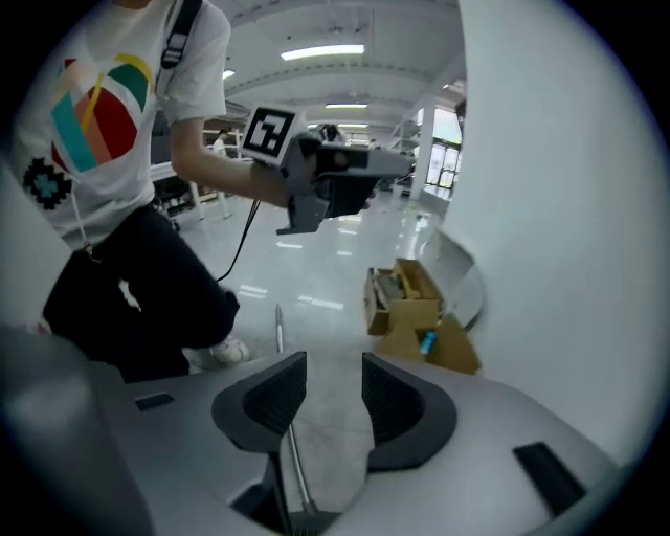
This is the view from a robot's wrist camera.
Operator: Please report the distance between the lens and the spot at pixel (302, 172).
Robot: ~0.157 m
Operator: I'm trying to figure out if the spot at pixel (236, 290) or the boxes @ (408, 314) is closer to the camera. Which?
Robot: the boxes @ (408, 314)
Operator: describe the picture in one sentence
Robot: Past the black gripper jaws in front, a person in a white graphic t-shirt and dark pants holds a grey device with a black-and-white marker on it, with open brown boxes on the floor near a white wall.
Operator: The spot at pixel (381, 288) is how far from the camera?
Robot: ~0.583 m
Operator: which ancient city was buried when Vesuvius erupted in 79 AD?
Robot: Pompeii was buried by the eruption, along with nearby Herculaneum.
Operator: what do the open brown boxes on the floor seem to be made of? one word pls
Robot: Cardboard
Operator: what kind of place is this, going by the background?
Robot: It looks like a large, bright indoor workspace with a shiny pale floor and ceiling lights.
